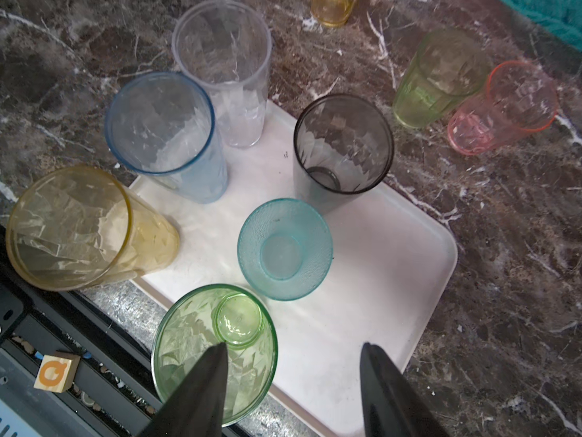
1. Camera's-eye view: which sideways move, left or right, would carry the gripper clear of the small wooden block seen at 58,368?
right
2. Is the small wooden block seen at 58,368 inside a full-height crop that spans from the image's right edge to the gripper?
no
